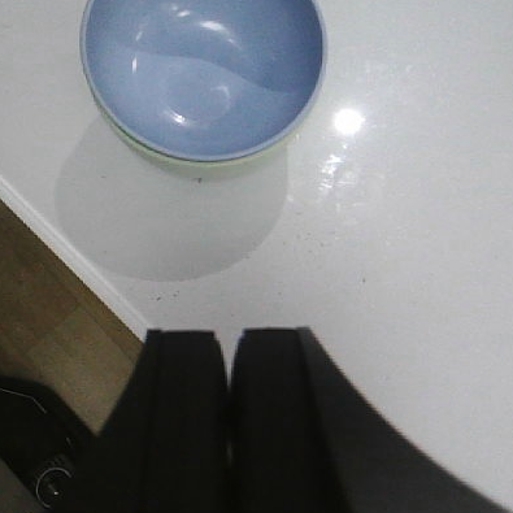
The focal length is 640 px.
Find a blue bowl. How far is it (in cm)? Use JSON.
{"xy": [201, 40], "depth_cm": 41.2}
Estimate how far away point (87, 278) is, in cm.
37.6
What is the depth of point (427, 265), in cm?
38.0
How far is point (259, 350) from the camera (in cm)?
10.6
